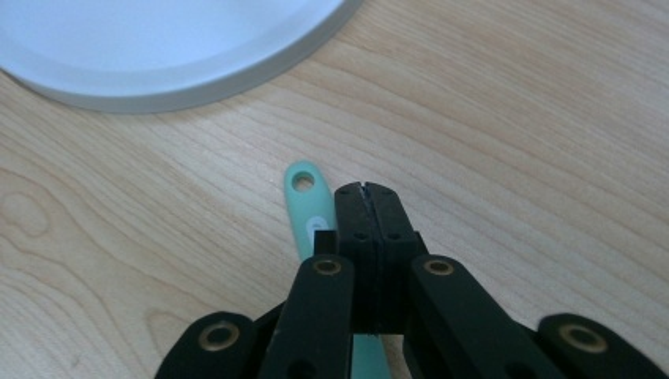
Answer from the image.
> Tell me the distance from the viewpoint to the mint-green handle at x=306, y=207.
[a] 12.1 cm [b] 7.1 cm
[a] 12.1 cm
> Is pixel x=262, y=196 at less than 6 cm from the camera?
[a] No [b] Yes
[a] No
> Relative to the camera, is pixel x=125, y=22 nearer than pixel x=587, y=285?
[a] No [b] Yes
[a] No
> Who's farther from the camera here, pixel x=455, y=261 or pixel x=437, y=206?
[a] pixel x=455, y=261 [b] pixel x=437, y=206
[b] pixel x=437, y=206
> what is distance between pixel x=537, y=210 and the mint-green handle at x=306, y=207
[a] 4.6 cm [b] 8.1 cm
[b] 8.1 cm
